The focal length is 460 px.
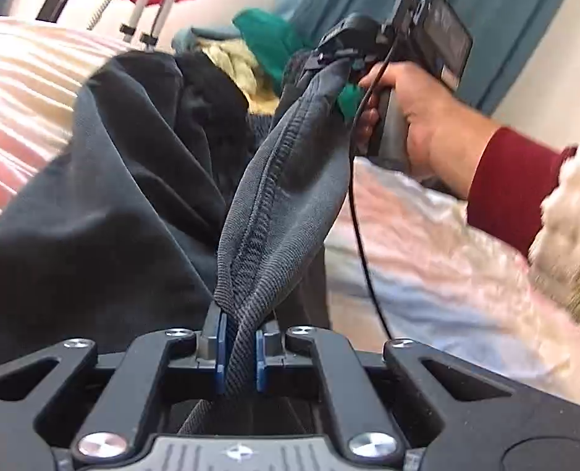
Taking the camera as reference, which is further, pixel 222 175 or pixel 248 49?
pixel 248 49

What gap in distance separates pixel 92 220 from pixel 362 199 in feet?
1.889

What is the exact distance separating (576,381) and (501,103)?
6.204ft

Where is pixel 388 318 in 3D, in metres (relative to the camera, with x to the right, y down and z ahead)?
(0.119, 0.101, 0.545)

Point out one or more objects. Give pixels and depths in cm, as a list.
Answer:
- dark garment [110, 216]: 31.5 cm

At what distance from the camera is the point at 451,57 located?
0.477 metres

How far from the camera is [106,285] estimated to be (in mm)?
291

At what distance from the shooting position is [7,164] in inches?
13.03

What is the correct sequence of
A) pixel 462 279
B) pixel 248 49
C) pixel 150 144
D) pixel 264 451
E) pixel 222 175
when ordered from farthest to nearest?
pixel 248 49 > pixel 462 279 > pixel 222 175 > pixel 150 144 > pixel 264 451

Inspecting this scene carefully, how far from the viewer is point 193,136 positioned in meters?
0.560

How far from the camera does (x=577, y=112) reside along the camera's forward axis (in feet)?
5.984

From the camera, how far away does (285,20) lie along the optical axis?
5.743 ft

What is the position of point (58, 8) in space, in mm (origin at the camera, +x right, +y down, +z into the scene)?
(-562, -554, 926)

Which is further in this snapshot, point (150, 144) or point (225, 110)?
point (225, 110)

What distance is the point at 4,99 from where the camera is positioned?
40.2 centimetres

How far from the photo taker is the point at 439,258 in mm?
826

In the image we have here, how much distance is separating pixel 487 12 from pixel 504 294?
165.9cm

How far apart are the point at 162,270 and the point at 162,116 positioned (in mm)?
270
